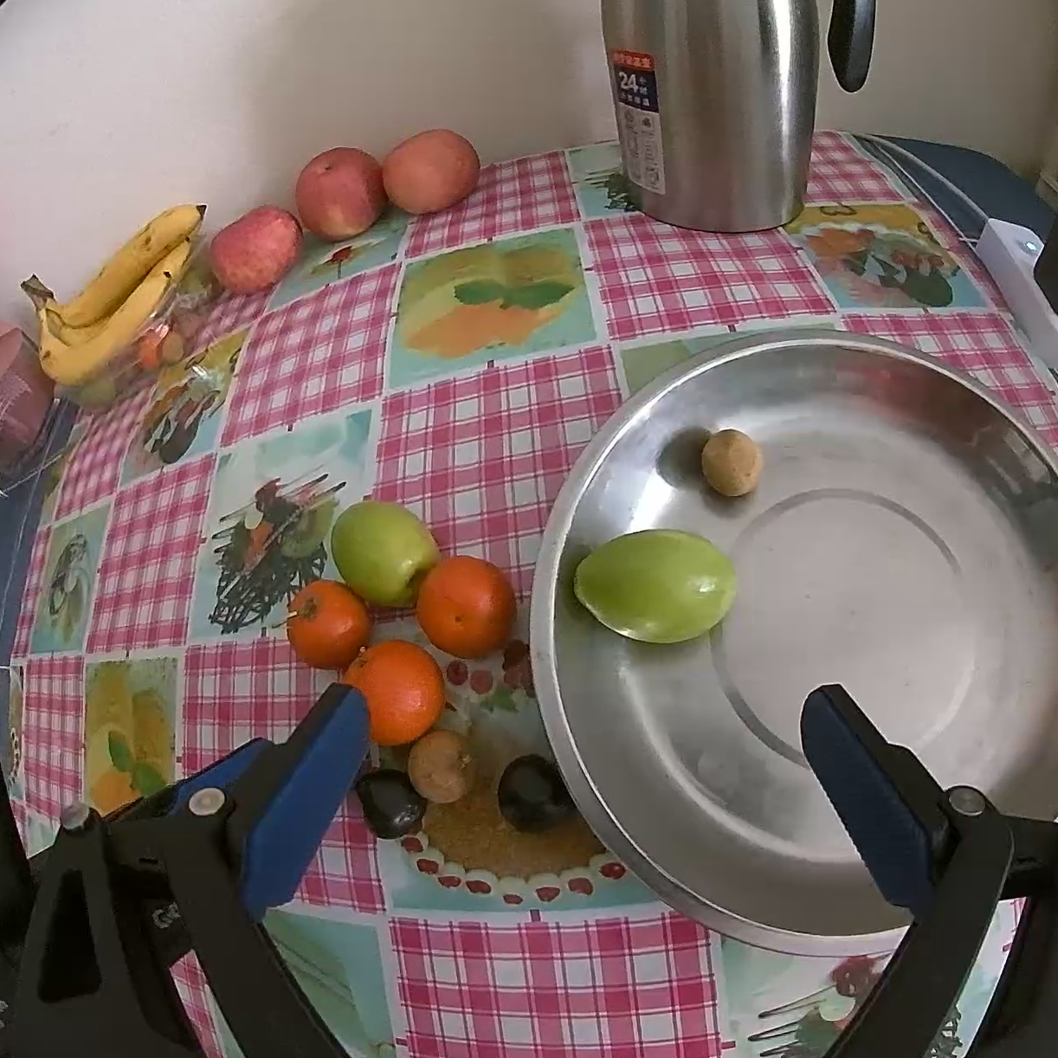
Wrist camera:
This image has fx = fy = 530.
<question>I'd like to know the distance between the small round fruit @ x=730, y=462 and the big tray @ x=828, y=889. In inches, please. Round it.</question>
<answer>6 in</answer>
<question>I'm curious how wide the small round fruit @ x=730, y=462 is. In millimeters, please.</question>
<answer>24 mm</answer>
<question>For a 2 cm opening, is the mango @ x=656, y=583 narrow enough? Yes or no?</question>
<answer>no</answer>
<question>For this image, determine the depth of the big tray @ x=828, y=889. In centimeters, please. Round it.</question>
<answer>14 cm</answer>
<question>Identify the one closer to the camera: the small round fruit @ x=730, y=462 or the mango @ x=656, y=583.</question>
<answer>the mango</answer>
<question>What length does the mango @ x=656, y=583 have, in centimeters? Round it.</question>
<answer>5 cm</answer>
